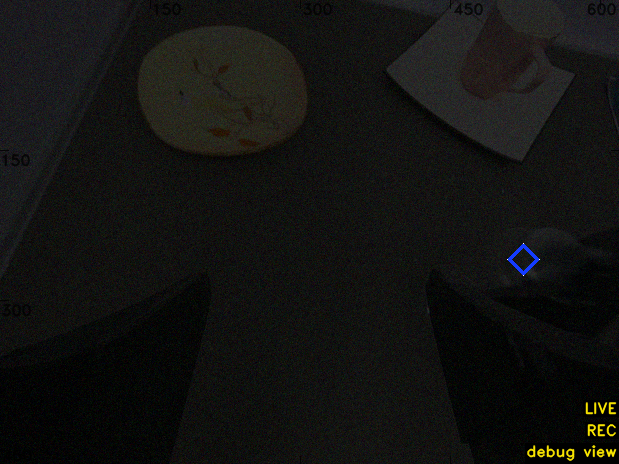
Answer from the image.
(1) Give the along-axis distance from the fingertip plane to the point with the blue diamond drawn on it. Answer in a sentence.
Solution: The along-axis distance from the fingertips to the point with the blue diamond drawn on it works out to 6.5 centimetres.
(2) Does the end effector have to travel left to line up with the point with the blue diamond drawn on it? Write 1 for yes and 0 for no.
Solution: 0
